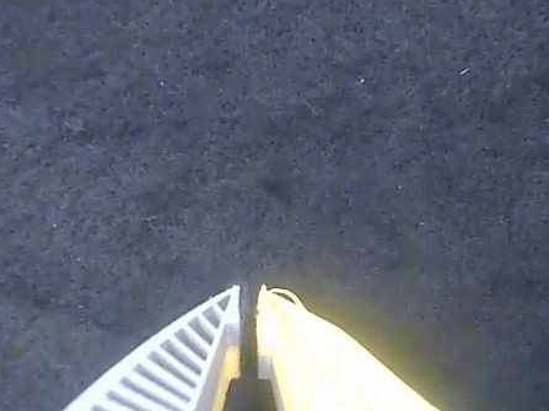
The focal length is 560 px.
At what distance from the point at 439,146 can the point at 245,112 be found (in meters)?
0.052

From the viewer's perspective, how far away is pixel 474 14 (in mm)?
149

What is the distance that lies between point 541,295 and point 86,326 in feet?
0.376

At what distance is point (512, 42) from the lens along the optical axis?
0.483ft

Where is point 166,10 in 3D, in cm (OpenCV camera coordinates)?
(-2.9, -5.3, 15.5)

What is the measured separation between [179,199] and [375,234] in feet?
0.169

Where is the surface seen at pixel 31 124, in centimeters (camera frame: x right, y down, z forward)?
(-6.4, -2.1, 15.3)

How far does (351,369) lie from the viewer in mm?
98

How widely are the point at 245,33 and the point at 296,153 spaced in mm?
36

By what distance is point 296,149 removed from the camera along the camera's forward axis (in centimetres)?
14.7

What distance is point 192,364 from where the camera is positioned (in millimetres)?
102

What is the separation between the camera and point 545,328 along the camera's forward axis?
0.135 m

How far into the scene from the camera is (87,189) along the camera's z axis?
5.86 inches

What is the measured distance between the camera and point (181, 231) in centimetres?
14.5

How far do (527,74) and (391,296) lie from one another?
6.9 cm

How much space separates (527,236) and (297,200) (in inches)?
2.33

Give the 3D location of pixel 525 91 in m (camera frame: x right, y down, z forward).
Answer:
(0.066, -0.030, 0.145)

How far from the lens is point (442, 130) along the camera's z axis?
0.475 feet
